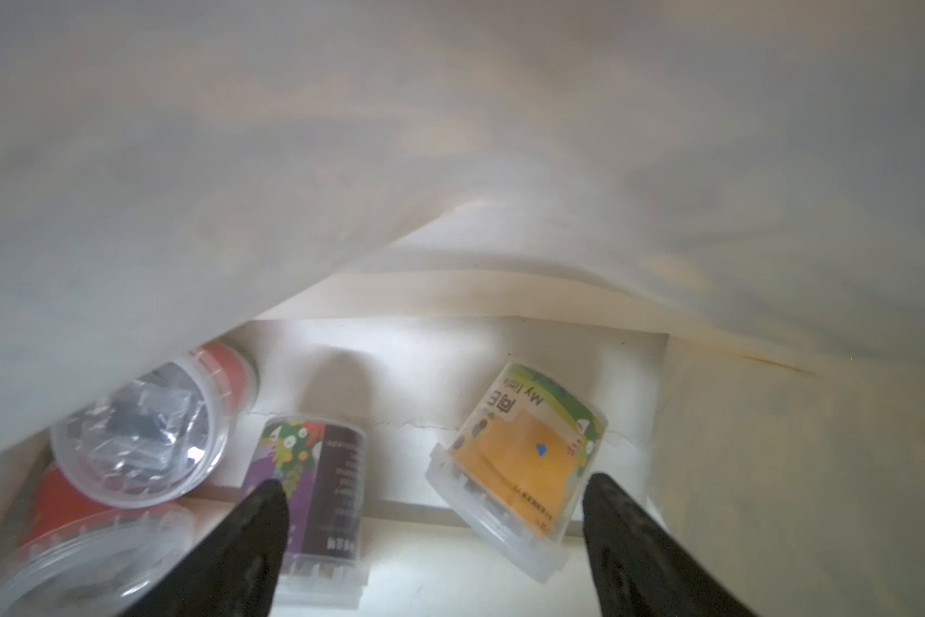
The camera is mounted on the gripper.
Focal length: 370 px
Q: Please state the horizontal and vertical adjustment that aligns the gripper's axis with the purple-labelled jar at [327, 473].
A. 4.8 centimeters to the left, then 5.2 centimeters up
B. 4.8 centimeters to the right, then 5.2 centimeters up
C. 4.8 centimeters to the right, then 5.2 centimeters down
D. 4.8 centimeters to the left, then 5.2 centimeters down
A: D.
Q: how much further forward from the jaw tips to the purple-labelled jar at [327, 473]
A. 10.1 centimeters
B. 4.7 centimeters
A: B.
